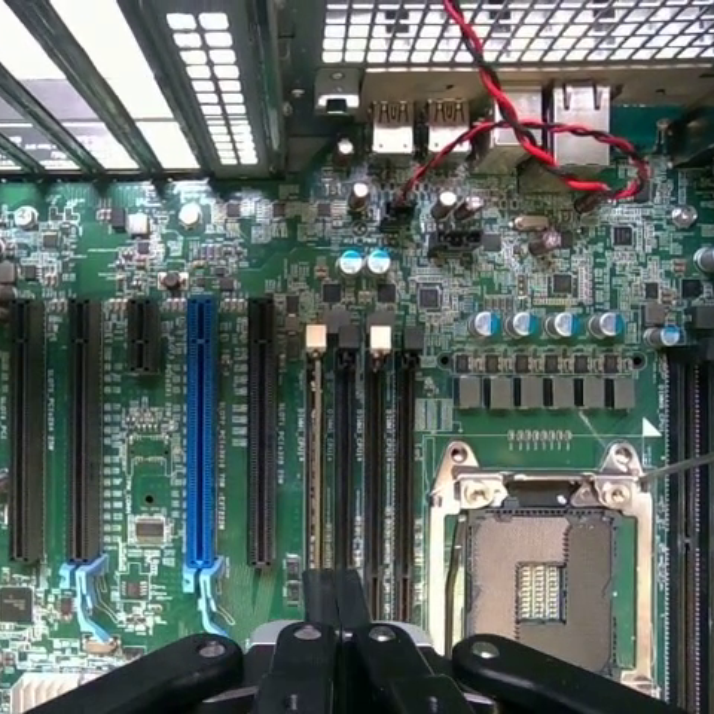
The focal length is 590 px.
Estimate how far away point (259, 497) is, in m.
0.20
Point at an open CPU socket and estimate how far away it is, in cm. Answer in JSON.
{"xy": [539, 564], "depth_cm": 19.9}
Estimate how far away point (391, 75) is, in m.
0.17
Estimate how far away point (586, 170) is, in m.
0.18
